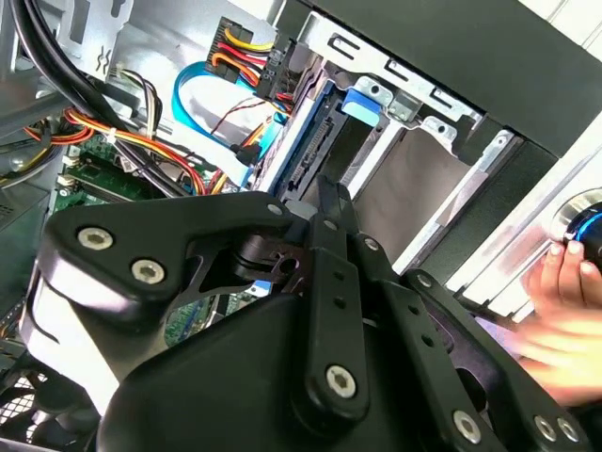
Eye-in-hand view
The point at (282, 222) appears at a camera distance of 11.5 cm.
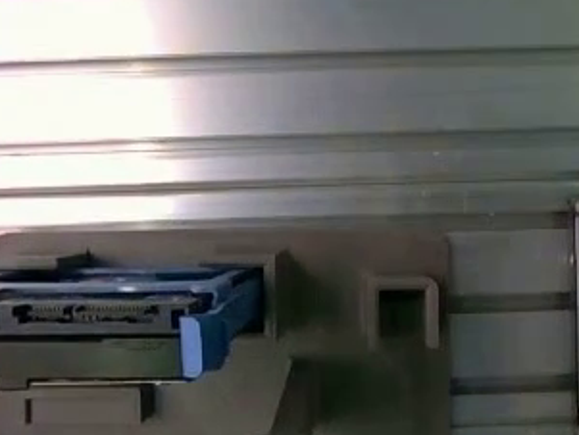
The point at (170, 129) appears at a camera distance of 37.4 cm.
